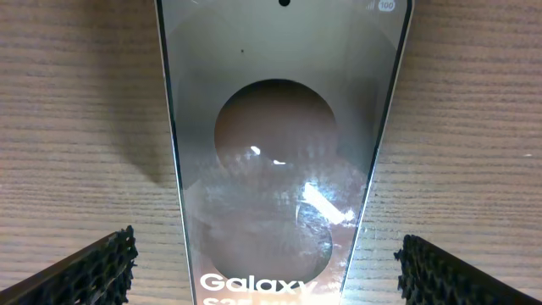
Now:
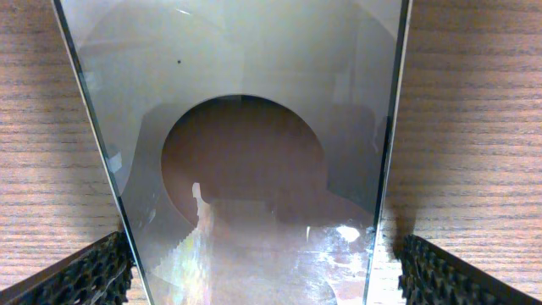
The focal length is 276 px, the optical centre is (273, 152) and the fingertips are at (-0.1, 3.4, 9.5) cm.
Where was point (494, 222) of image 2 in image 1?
[458, 186]
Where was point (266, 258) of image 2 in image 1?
[282, 206]
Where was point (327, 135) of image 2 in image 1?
[339, 114]
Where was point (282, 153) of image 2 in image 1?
[305, 127]
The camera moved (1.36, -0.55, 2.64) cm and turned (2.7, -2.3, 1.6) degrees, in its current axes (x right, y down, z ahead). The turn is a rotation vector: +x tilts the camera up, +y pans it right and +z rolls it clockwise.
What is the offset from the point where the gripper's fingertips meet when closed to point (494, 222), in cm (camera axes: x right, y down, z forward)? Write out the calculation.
Match in image 1: (458, 186)
Lens distortion: small
With the camera's turn undone = (458, 186) rotated by (-2.7, 2.3, -1.6) degrees = (477, 195)
Disparity in y = 195 − 222 = -27 px
Pixels from centre = 195 − 152 = 43 px
Depth = (focal length × move down − pixels from centre × move ahead) ÷ disparity = (276 × (-0.55) − 43 × 2.64) ÷ (-27) = (-151.8 − 113.52) ÷ (-27) = -265.32 ÷ (-27) = 9.8 cm
Right of the camera = (x − centre x) × depth ÷ focal length = (494 − 273) × 9.8 ÷ 276 = 7.8 cm
Down from the camera = (y − centre y) × depth ÷ focal length = (222 − 152) × 9.8 ÷ 276 = 2.5 cm
From the fingertips = (right, down, depth) − fingertips = (7.8, 2.5, 9.8) − (-0.1, 3.4, 9.5) = (7.9, -0.9, 0.3) cm
Between the fingers? no
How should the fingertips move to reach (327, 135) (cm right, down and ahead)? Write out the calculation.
Match in image 1: (339, 114)
Lens distortion: small
With the camera's turn undone = (339, 114) rotated by (-2.7, 2.3, -1.6) degrees = (350, 125)
Disparity in x = 350 − 327 = 23 px
Pixels from centre = 350 − 273 = 77 px
Depth = (focal length × move right − pixels from centre × move ahead) ÷ disparity = (276 × 1.36 − 77 × 2.64) ÷ 23 = (375.36 − 203.28) ÷ 23 = 172.08 ÷ 23 = 7.5 cm
Right of the camera = (x − centre x) × depth ÷ focal length = (327 − 273) × 7.5 ÷ 276 = 1.5 cm
Down from the camera = (y − centre y) × depth ÷ focal length = (135 − 152) × 7.5 ÷ 276 = -0.5 cm
From the fingertips = (right, down, depth) − fingertips = (1.5, -0.5, 7.5) − (-0.1, 3.4, 9.5) = (1.6, -3.9, -2.0) cm
Between the fingers? no
